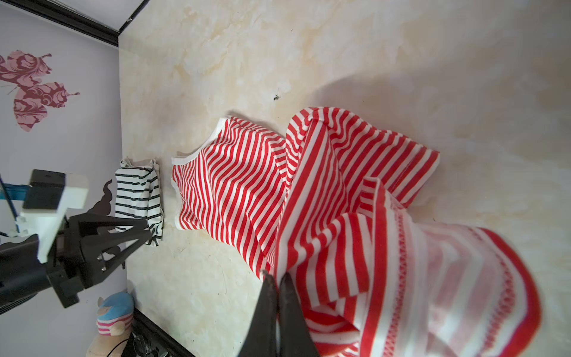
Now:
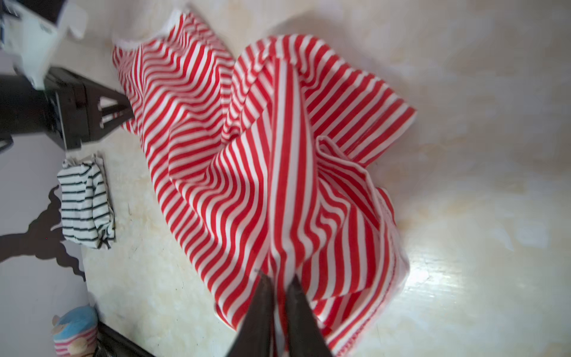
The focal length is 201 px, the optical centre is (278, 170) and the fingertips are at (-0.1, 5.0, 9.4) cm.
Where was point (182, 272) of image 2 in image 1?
[226, 279]
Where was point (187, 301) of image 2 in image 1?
[229, 306]
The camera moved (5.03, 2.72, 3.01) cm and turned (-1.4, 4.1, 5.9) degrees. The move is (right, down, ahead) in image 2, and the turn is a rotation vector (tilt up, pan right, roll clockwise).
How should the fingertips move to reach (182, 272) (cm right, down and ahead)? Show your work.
In image 1: (226, 279)
Lens distortion: small
With the camera's turn undone = (226, 279) rotated by (1.4, -4.1, -5.9) degrees = (223, 280)
Disparity in x = 223 − 182 = 41 px
Pixels from centre = 223 − 278 = -55 px
Depth = (focal length × move right − pixels from centre × move ahead) ÷ disparity = (201 × 5.03 − (-55) × 3.01) ÷ 41 = (1011.03 − (-165.55)) ÷ 41 = 1176.58 ÷ 41 = 28.7 cm
Right of the camera ≈ -13.8 cm
Down from the camera ≈ 13.7 cm
Offset = (right, down, depth) − fingertips = (-13.8, 13.7, 28.7) − (-0.1, 5.0, 9.4) = (-13.7, 8.7, 19.3) cm
Between the fingers? no
